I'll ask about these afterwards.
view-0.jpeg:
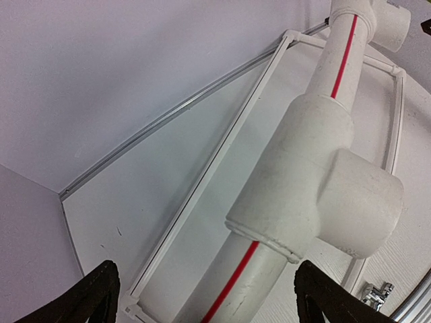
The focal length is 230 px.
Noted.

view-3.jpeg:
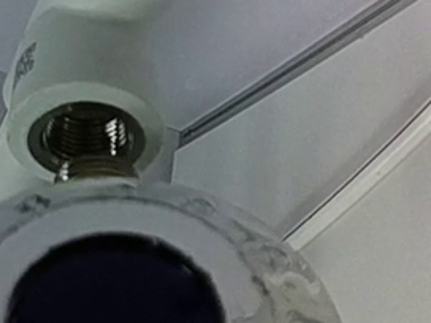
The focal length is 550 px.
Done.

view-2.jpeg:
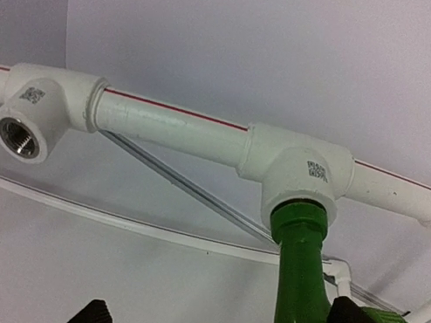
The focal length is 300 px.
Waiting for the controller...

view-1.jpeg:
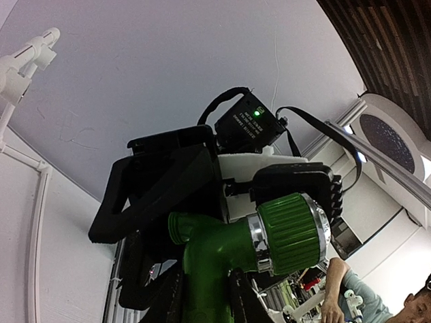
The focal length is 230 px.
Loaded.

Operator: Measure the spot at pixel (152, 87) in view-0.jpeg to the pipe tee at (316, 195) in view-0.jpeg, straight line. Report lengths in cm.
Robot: 54.9 cm
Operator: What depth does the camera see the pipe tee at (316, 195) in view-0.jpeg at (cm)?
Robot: 7.2 cm
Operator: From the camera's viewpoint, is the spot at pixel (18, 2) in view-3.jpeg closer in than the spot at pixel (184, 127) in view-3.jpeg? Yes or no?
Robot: Yes
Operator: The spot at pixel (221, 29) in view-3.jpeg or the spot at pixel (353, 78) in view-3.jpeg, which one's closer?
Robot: The spot at pixel (353, 78) in view-3.jpeg
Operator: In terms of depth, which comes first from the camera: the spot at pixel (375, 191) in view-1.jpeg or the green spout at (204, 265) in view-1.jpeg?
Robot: The green spout at (204, 265) in view-1.jpeg
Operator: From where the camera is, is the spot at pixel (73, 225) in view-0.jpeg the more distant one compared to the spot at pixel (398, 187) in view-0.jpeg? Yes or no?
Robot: Yes
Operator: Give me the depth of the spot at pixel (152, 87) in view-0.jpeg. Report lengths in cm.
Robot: 55.3 cm
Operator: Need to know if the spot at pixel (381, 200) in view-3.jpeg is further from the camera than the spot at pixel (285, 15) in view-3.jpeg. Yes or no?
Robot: No
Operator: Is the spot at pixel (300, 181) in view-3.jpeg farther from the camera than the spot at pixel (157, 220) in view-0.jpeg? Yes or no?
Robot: Yes
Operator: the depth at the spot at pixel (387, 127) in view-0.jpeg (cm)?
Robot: 45.6 cm
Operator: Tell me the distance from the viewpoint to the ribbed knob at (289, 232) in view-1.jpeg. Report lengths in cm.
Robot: 9.2 cm
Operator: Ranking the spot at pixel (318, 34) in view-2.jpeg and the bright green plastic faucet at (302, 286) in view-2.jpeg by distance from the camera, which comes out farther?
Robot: The spot at pixel (318, 34) in view-2.jpeg
